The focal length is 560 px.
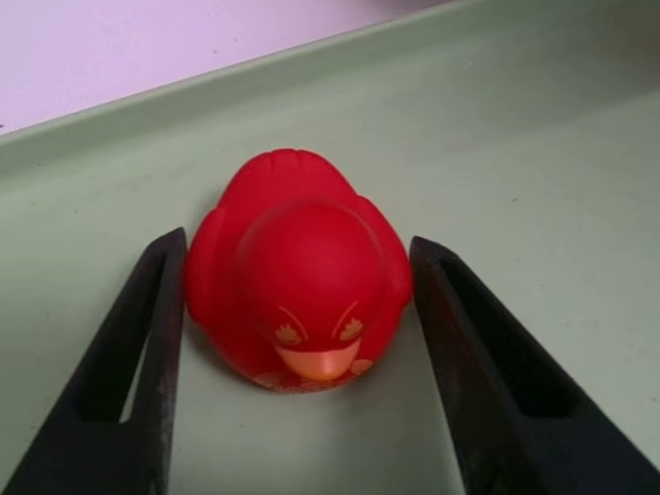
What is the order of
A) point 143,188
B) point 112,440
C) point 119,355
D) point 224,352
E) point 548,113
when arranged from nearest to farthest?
point 112,440, point 119,355, point 224,352, point 143,188, point 548,113

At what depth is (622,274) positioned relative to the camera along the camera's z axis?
0.476 ft

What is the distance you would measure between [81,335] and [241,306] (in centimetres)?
4.2

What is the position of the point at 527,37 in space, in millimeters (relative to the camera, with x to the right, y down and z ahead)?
(60, -65, 185)

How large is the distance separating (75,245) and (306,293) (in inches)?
2.74

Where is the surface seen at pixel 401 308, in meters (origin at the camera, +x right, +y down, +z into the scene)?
(0.016, 0.014, 0.130)

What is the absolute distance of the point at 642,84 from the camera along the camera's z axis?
0.178m

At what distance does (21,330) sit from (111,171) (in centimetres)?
4.8

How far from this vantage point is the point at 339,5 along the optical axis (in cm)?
18.7

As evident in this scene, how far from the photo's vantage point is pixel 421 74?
0.173 metres

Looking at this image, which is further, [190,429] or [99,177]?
[99,177]

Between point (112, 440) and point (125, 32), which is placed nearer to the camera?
point (112, 440)

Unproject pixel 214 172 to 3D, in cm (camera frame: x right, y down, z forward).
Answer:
(-3.1, -2.0, 14.9)

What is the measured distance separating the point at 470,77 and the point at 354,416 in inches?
4.23

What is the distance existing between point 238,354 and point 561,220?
89 millimetres

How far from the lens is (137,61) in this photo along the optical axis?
169 mm

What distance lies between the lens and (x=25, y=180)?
0.141m

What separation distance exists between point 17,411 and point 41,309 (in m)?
0.024

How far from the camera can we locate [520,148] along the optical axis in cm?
16.2

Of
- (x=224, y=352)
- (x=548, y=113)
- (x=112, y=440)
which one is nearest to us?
(x=112, y=440)

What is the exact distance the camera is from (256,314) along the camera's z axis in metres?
0.104

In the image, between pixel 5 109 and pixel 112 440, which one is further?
pixel 5 109

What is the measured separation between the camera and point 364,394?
0.124 m
